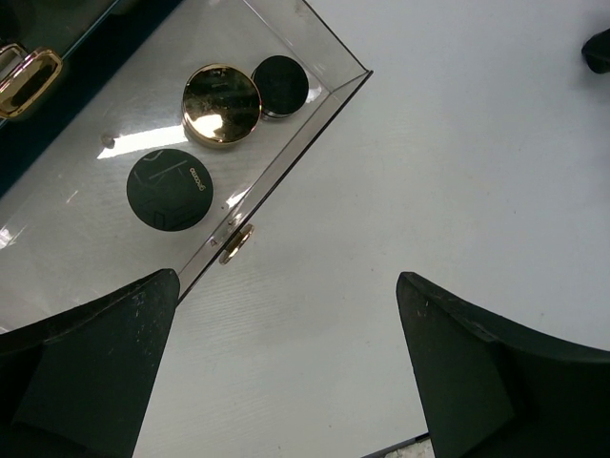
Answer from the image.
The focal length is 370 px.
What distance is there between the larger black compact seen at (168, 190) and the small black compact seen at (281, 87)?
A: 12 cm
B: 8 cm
A
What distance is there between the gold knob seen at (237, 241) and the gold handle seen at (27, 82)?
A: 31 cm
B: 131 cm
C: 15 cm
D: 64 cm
C
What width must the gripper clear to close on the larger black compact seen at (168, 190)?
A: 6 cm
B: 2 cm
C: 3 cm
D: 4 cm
A
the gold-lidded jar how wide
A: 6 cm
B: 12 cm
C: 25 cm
A
